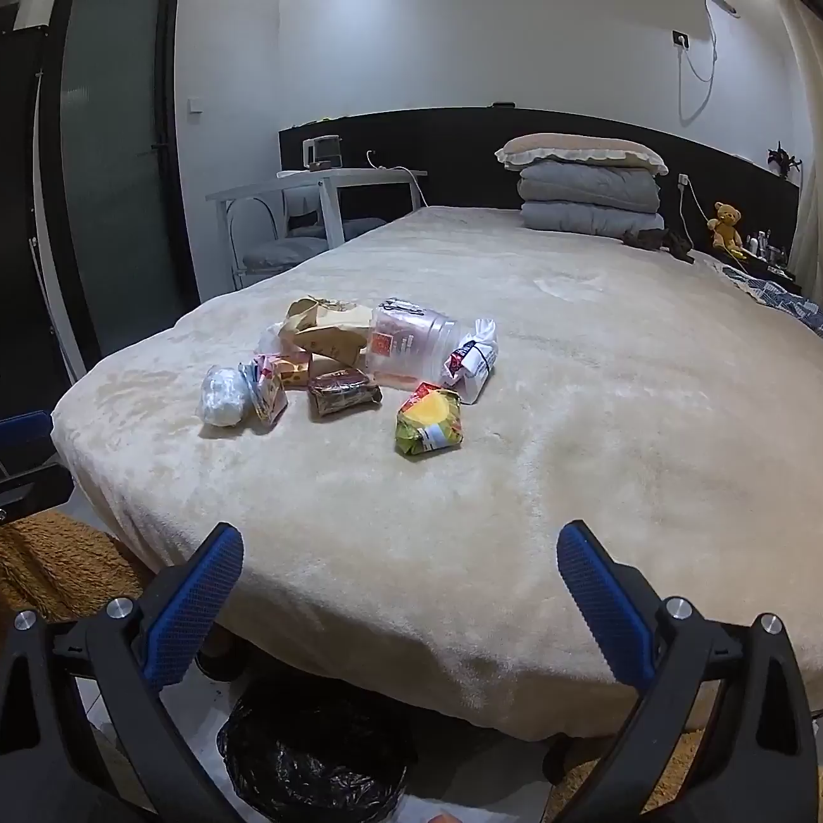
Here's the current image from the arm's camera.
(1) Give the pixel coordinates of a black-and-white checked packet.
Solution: There isn't a black-and-white checked packet in this view.
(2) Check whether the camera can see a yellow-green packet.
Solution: yes
